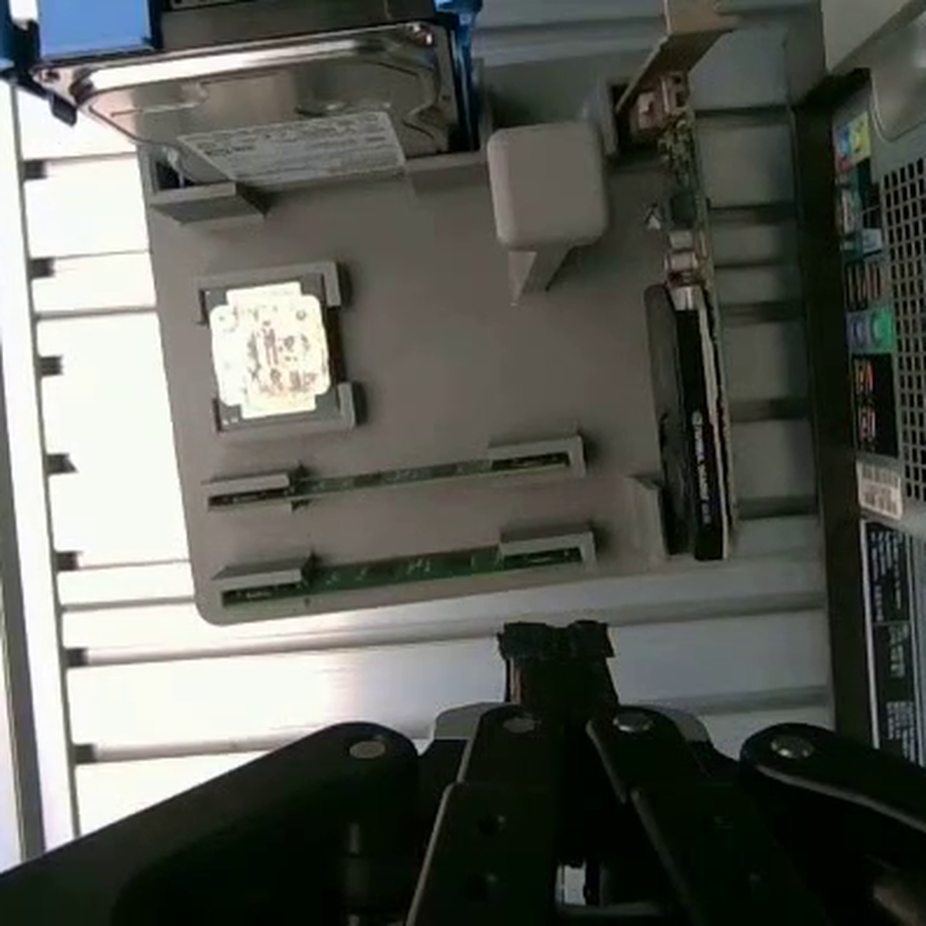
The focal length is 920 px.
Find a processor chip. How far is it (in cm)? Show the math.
Location: (271, 355)
Edges: (262, 285), (278, 413)
Apparent size = √((278 - 262)² + (413 - 285)²) = 129 px
Real size ≈ 4.9 cm
Distance = focal length × real size / apparent size = 920 × 4.9 / 129 = 34.9 cm
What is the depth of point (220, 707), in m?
0.37
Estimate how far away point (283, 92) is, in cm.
24.1
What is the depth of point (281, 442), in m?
0.36
